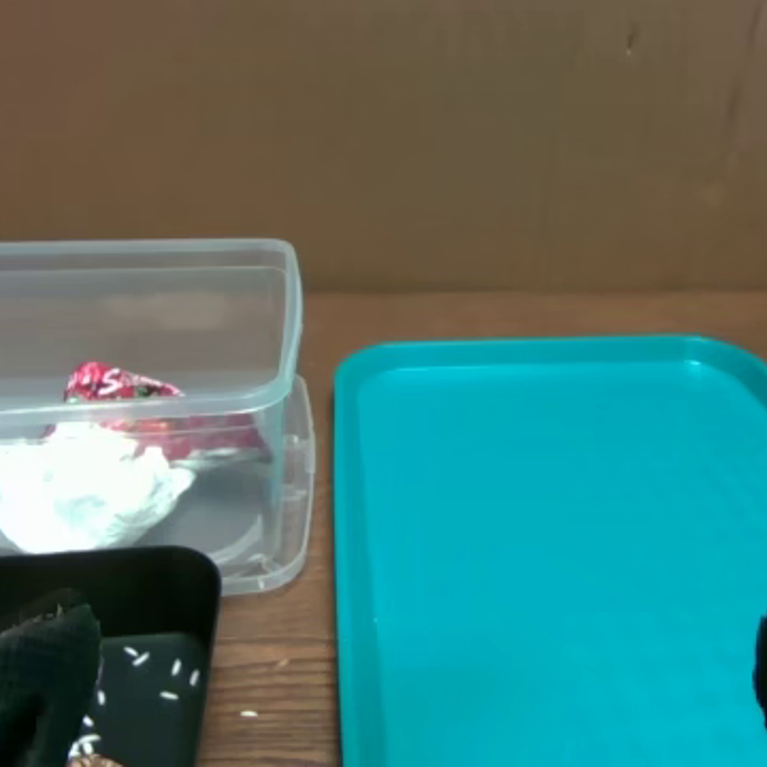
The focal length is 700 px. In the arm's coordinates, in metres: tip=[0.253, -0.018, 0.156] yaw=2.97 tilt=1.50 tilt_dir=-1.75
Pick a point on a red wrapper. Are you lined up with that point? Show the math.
Red wrapper: at (199, 437)
Spot straight below the gripper: below the image
Offset right in the image ≈ -0.086 m
Offset up in the image ≈ 0.162 m
Image right, in the arm's axes = (cos(yaw), sin(yaw)) = (cos(2.97), sin(2.97)) = (-0.985, 0.171)
Image up, in the arm's axes = (-sin(yaw), cos(yaw)) = (-0.171, -0.985)
Move = offset right * image right + offset up * image up = -0.086 * (-0.985, 0.171) + 0.162 * (-0.171, -0.985) = (0.057, -0.174) m
Goal = tip + move = (0.253, -0.018) + (0.057, -0.174) = (0.310, -0.192) m
Length of the move = sqrt(0.057^2 + (-0.174)^2) = 0.183 m
Lined up (within 0.02 m)? 0.183 >= 0.02, so no
